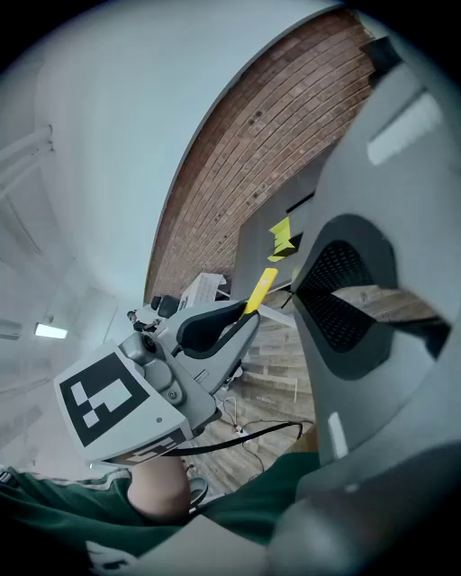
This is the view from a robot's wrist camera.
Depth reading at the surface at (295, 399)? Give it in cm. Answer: Around 82.1 cm
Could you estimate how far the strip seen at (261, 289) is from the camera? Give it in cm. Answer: Around 15.3 cm
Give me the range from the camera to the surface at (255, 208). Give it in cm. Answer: Around 100.7 cm
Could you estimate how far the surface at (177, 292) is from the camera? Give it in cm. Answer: Around 259.2 cm
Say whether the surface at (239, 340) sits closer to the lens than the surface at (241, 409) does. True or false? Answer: True
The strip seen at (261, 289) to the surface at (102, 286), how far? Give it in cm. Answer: Around 420.7 cm
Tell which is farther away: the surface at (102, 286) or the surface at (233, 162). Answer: The surface at (102, 286)
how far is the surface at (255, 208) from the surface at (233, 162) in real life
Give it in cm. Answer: Around 39.0 cm
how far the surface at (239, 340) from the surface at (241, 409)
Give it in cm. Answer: Around 158.7 cm
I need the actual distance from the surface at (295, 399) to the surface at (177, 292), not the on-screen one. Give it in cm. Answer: Around 246.5 cm
